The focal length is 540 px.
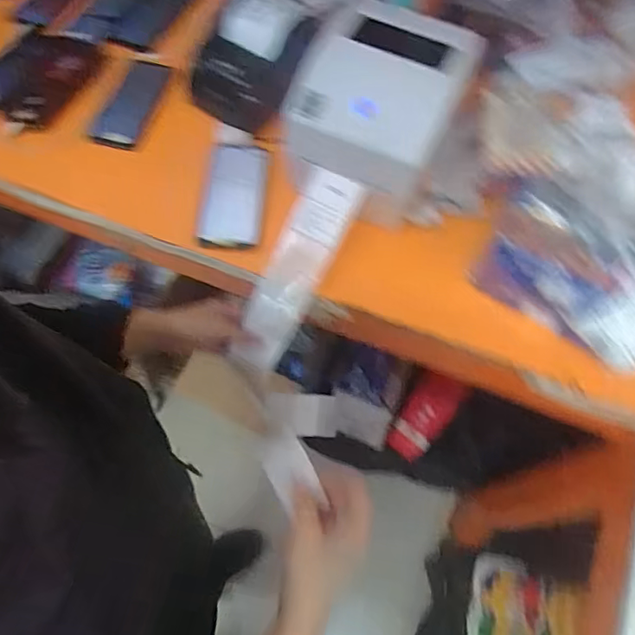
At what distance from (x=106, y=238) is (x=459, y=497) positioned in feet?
3.09

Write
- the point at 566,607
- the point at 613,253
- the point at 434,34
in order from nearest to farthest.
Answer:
1. the point at 613,253
2. the point at 434,34
3. the point at 566,607

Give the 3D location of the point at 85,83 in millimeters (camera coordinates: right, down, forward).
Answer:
(-342, -344, 796)

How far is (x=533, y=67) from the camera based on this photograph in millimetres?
800

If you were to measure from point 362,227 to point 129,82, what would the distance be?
0.43 m

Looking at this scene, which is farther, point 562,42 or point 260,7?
point 562,42

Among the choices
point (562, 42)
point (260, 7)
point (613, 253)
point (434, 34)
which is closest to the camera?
point (613, 253)

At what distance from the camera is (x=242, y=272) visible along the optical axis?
0.69 metres

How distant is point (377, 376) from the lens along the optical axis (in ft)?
3.39

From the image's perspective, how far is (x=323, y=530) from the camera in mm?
452

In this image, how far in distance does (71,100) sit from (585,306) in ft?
2.41

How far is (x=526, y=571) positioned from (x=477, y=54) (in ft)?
3.27

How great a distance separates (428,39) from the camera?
63.1 centimetres

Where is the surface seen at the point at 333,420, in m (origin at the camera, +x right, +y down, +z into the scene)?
(0.033, 0.212, 1.107)

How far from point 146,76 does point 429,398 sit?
0.80 metres

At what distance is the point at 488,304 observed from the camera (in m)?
0.68

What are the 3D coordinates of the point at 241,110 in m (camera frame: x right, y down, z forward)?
(-0.104, -0.285, 0.743)

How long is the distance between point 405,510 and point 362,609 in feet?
0.76

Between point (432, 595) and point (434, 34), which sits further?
point (432, 595)

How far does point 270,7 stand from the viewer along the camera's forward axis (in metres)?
0.74

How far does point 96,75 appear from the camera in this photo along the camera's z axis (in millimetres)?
804

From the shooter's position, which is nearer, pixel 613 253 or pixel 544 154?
pixel 613 253

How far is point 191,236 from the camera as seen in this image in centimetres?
69.0
